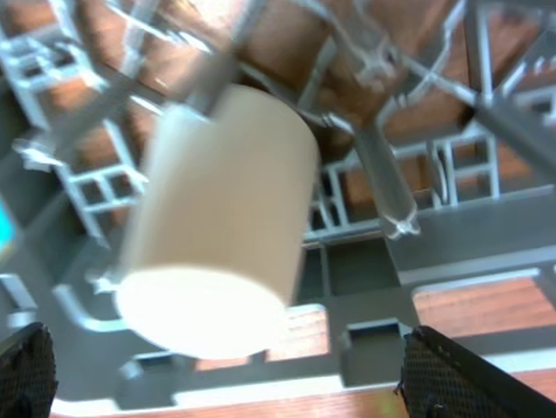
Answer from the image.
- The gripper must shift which way to line up with the grey dish rack near [451, 237], left or right?
- Right
- Is the white cup near [221, 215] less than 4 centimeters from the gripper's fingertips? Answer yes or no.
- No
- How far ahead, along the approach direction, is the grey dish rack near [451, 237] from the gripper fingers? In cm, please. No need to be exact.
- 10 centimeters
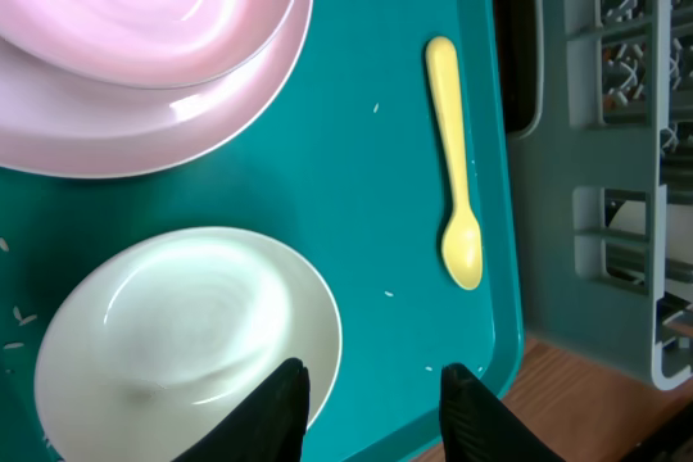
- The gripper must shift which way to line up with the pink plate near [117, 116], left or right?
- Left
- Is the white bowl near [184, 335] less than 40 centimeters from the gripper's fingertips? Answer yes or no.
- Yes
- How far ahead, along the approach direction, is the pink plate near [117, 116] from the gripper fingers? In cm, please. No need to be exact.
- 12 centimeters
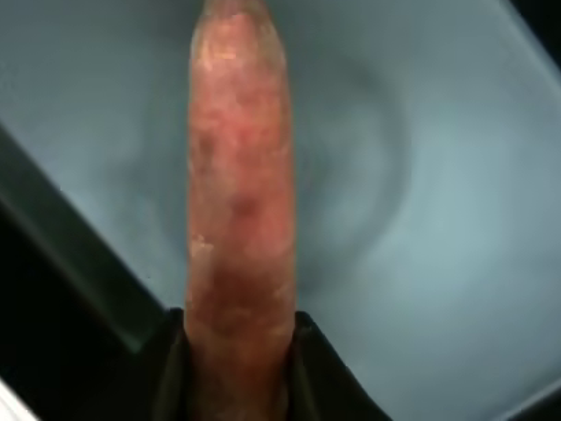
- The gripper must shift which way to line up with the black tray near [456, 133], left or right?
- Right
- Is the orange carrot-like stick near [239, 174] less than 5 centimeters from the gripper's fingertips? Answer yes or no.
- Yes
- How far ahead, along the approach direction, is the black tray near [456, 133] from the gripper fingers? In cm, please. No need to be exact.
- 7 centimeters
